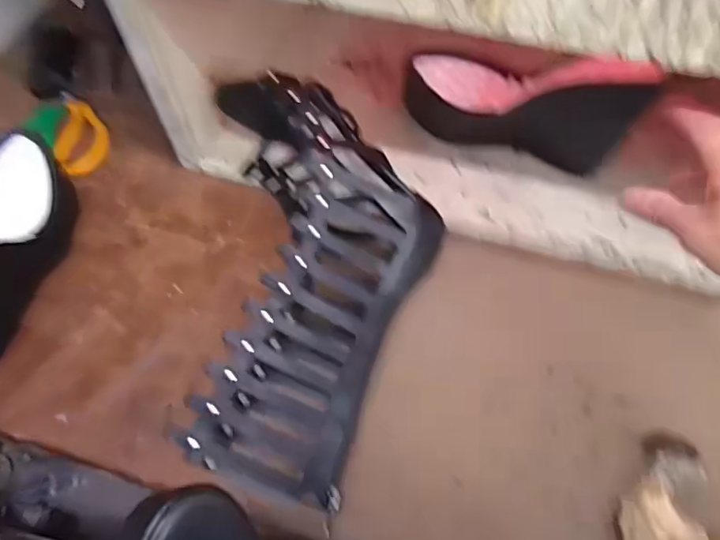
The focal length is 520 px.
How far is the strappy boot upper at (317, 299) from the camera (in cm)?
43.1
